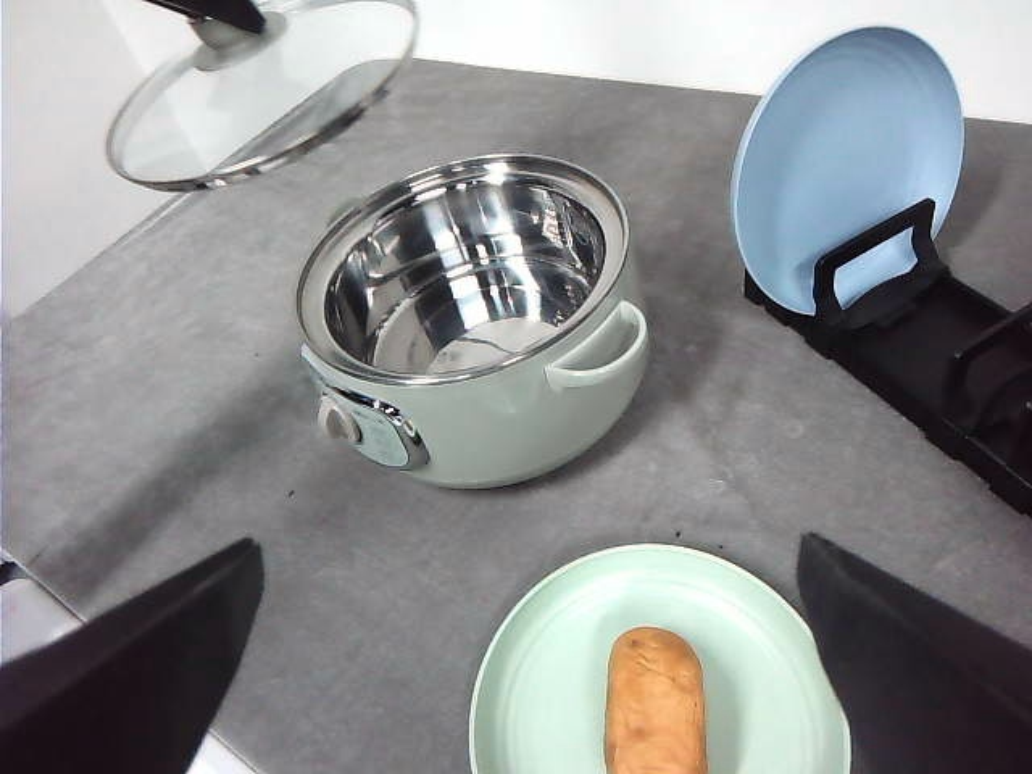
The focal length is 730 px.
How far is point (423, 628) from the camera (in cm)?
47.9
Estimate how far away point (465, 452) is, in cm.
47.5
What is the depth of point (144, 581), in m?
0.55
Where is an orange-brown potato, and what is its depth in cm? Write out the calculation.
Pixel: (653, 705)
Opposite edges: (608, 700), (703, 700)
Apparent size = 703 - 608 = 95 px
True size ~ 4.8 cm
Depth = focal length * true size / apparent size = 730 * 4.8 / 95 = 36.9 cm
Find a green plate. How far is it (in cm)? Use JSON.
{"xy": [776, 721], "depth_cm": 39.3}
